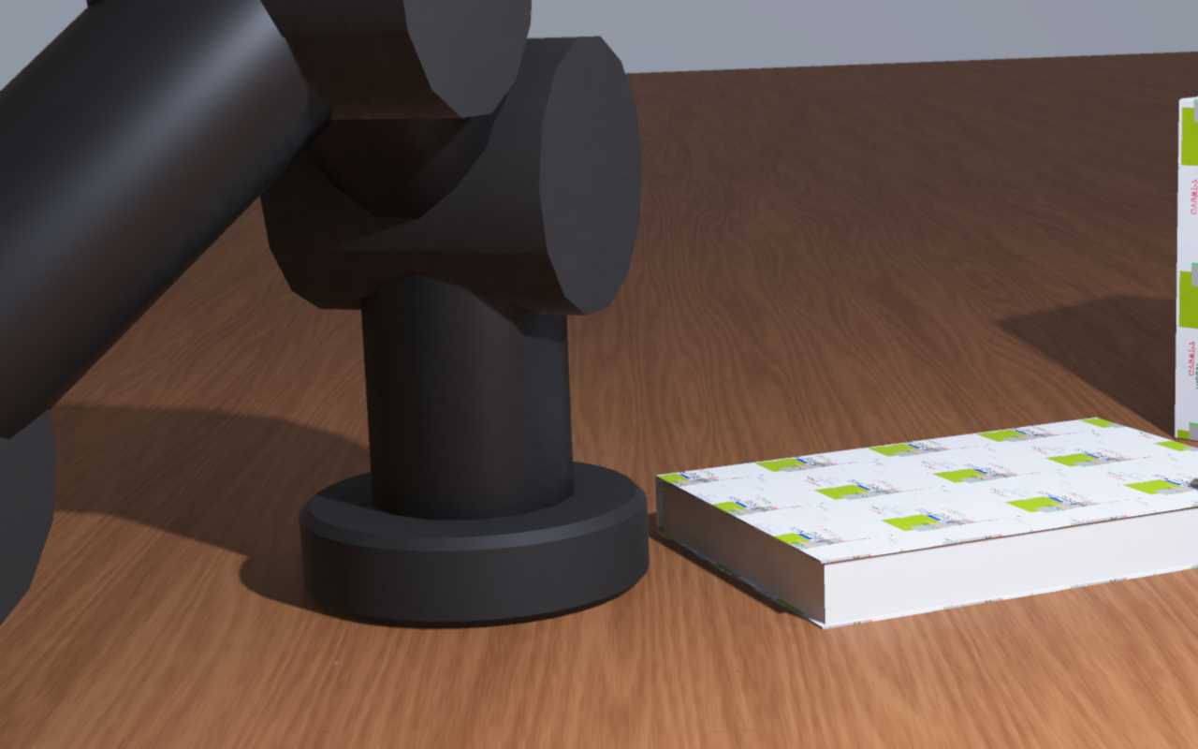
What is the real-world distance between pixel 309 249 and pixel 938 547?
260 millimetres

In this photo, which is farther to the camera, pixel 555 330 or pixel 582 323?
pixel 582 323

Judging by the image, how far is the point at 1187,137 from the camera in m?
1.01

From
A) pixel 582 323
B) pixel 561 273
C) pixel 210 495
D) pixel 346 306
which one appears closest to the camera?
pixel 561 273

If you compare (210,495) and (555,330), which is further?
(210,495)

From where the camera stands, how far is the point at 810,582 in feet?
2.52

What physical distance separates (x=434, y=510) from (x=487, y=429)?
3.8cm

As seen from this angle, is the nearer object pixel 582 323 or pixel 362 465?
pixel 362 465

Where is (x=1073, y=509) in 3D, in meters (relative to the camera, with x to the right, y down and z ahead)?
(0.185, 0.053, 0.810)

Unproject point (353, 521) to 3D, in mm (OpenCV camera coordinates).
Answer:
(-94, 56, 800)

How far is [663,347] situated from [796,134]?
1.79 m

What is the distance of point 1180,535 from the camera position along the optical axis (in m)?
0.81

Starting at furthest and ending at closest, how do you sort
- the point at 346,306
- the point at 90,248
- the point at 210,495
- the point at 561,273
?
1. the point at 210,495
2. the point at 346,306
3. the point at 561,273
4. the point at 90,248

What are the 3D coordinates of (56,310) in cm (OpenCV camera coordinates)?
(-16.6, -2.0, 63.9)

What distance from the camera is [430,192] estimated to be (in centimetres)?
75.2

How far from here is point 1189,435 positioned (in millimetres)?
1031

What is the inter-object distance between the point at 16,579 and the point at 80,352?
0.07 metres

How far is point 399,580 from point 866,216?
131.4 centimetres

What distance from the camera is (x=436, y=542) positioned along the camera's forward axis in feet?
2.53

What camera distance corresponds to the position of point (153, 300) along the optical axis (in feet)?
2.23

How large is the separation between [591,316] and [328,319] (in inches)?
7.66

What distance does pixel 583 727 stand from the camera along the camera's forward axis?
2.192ft

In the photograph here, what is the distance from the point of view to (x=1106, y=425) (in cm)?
95.5
